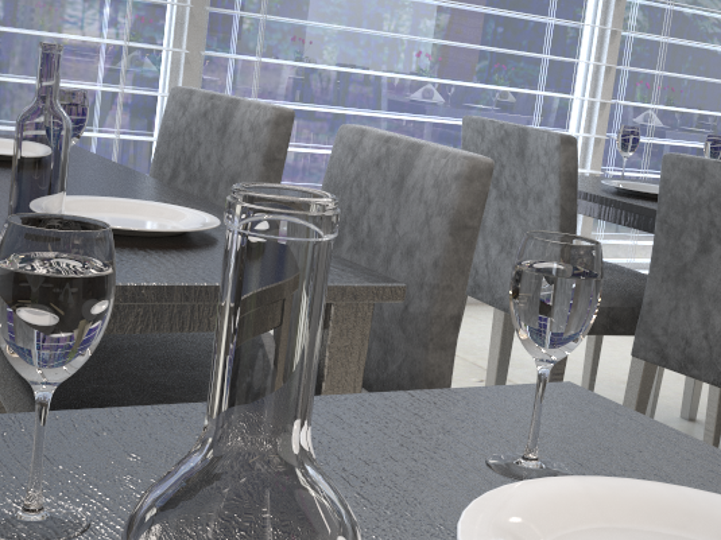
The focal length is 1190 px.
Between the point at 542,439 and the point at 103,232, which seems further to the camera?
the point at 542,439

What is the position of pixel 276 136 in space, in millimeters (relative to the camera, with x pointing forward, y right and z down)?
(1896, -133, -213)

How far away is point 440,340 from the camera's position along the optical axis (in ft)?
4.61

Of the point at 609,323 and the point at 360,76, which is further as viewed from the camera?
the point at 360,76

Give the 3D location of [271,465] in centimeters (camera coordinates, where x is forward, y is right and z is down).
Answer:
(25, -2, 4)

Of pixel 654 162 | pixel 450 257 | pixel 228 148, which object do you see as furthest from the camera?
pixel 654 162

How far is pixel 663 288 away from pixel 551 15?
103 inches

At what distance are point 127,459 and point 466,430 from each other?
0.23 metres

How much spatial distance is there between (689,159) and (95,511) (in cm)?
161

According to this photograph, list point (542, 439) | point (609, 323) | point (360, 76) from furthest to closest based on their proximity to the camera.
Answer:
point (360, 76) → point (609, 323) → point (542, 439)

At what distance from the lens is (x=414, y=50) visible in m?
4.22

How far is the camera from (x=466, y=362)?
352 cm

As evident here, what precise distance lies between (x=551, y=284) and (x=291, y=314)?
44 cm

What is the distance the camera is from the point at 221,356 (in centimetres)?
25

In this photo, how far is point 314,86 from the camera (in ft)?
13.3

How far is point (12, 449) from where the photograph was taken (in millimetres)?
641

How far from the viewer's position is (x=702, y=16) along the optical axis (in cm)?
491

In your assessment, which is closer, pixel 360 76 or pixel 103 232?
pixel 103 232

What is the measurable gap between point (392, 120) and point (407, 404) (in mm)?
3490

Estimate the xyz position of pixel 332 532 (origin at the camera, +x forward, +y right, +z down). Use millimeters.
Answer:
(247, -6, 54)

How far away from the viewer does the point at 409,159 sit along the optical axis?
1493 millimetres

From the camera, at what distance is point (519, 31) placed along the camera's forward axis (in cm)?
444

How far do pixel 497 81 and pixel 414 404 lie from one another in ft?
12.3
